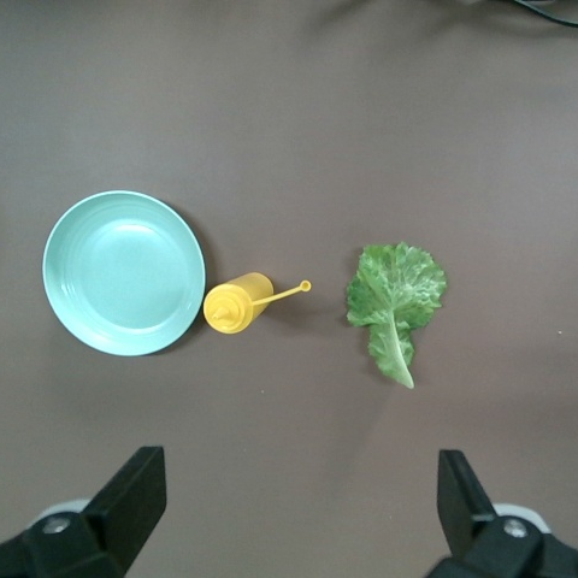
Query: Mirror the photo across its vertical centre line. From the lettuce at (396, 295), which way is the bottle at (239, 305) now, left or right?
Result: right
Query: If a cursor moved straight across the picture from right to left, would it pass the bottle at (239, 305) before the lettuce at (396, 295)?
Result: no
